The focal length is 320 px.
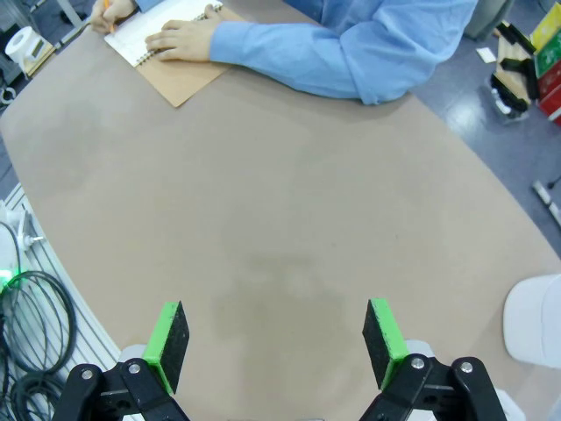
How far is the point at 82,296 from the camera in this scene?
40.0cm

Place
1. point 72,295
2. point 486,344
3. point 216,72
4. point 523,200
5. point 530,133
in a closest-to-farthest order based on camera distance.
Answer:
point 486,344 → point 216,72 → point 72,295 → point 523,200 → point 530,133

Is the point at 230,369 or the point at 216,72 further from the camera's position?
the point at 216,72

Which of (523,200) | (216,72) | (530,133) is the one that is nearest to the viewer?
(216,72)

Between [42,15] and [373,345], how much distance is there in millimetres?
2939

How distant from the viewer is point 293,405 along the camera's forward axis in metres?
0.37

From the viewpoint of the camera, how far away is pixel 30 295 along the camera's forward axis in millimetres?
518

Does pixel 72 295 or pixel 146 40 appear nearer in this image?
pixel 146 40

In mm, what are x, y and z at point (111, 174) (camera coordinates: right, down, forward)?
(-260, -65, 442)

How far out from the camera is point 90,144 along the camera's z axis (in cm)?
45.6

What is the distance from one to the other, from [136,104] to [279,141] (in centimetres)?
25.1

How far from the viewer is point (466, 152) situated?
446mm

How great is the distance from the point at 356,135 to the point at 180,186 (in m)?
0.27

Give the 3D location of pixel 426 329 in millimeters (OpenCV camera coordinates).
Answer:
(200, 154, 387)

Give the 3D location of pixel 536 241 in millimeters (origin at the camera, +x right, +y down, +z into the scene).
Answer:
(431, 41, 411)

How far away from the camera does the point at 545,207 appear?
1332mm

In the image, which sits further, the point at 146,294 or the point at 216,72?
the point at 216,72

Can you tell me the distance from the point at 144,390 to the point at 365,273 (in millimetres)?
362

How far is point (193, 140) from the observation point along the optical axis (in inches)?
17.77

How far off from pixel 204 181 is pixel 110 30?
0.40 m

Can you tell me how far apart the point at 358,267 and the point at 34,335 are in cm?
66.3

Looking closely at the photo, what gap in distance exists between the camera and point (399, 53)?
0.37 m

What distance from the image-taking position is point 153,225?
16.68 inches
